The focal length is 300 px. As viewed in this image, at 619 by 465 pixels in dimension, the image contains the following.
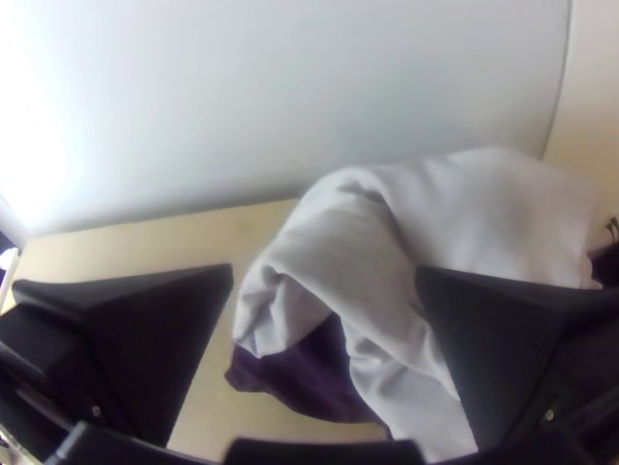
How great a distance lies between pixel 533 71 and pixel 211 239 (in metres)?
0.618

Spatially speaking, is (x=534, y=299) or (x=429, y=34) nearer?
(x=534, y=299)

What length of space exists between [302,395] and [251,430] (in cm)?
15.2

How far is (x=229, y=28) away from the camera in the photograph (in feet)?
1.093

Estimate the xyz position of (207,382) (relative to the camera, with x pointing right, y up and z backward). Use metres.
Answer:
(-0.126, -0.187, -0.315)

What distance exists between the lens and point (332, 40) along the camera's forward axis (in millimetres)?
351

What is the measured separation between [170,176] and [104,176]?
19.3 centimetres

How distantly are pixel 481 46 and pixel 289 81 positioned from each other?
31.0 centimetres

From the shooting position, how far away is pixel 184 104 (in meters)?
0.432

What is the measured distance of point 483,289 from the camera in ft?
0.209

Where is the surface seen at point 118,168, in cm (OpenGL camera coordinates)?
(-42.7, 12.8, -54.5)

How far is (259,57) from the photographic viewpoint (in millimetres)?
372

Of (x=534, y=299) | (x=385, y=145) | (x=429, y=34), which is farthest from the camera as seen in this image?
(x=385, y=145)

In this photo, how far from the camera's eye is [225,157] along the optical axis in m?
0.523

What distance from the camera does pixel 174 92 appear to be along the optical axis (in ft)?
1.354

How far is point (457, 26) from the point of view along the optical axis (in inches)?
12.21

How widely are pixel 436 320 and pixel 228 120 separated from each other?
1.524 feet

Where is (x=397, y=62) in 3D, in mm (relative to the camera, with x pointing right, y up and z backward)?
(129, 249, -371)

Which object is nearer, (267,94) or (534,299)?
(534,299)

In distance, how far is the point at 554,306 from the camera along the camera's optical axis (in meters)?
0.041

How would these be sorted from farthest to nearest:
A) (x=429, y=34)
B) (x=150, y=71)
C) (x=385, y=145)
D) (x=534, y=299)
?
(x=385, y=145) → (x=150, y=71) → (x=429, y=34) → (x=534, y=299)

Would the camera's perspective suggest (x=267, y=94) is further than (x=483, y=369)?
Yes

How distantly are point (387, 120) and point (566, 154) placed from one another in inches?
18.08
